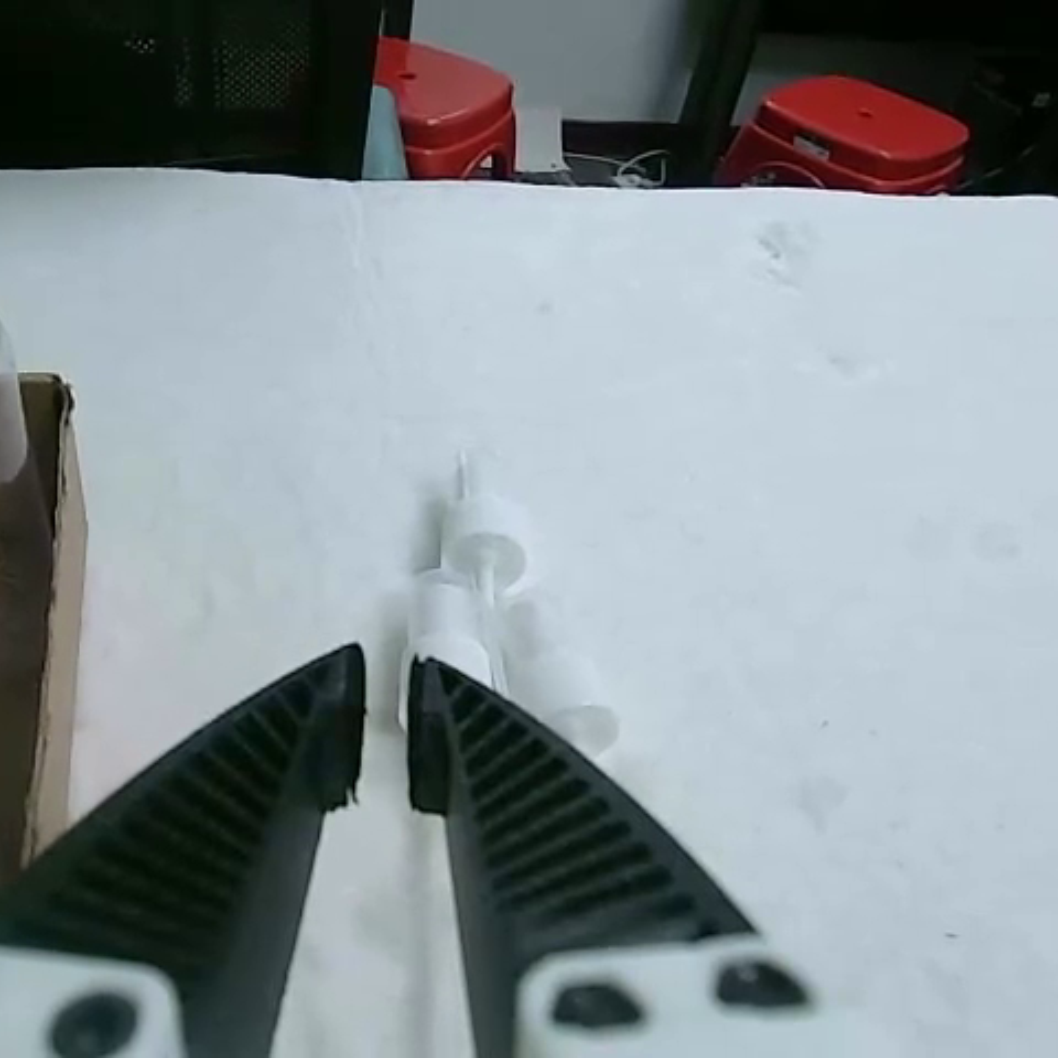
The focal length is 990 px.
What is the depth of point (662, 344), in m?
0.392
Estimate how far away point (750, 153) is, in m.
1.660
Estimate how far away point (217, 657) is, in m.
0.260
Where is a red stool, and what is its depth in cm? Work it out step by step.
Position in the image: (843, 133)
Edges: (744, 128), (966, 140)
Size in the image = √((966 − 744)² + (140 − 128)²) = 222 px
True size ≈ 34.6 cm
Depth = focal length × true size / size in the image = 990 × 34.6 / 222 = 154.3 cm
